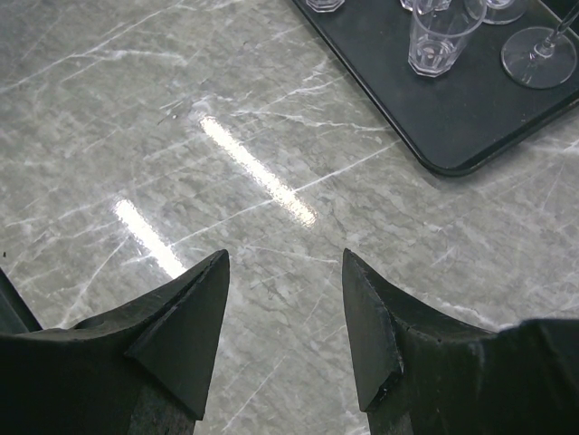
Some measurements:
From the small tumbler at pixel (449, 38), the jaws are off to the left as seen in the photo.
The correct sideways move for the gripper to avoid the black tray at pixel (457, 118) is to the left.
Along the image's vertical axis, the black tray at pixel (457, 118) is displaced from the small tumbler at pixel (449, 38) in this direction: down.
